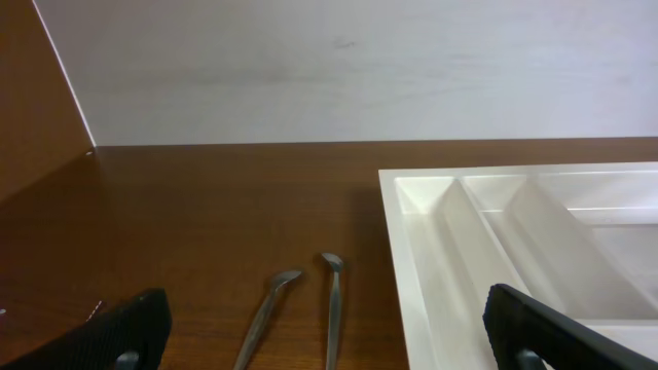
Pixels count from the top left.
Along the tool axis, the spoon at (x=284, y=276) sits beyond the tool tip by 19.1 centimeters.
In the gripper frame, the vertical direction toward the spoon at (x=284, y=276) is down.
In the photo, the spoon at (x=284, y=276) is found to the left of the gripper.
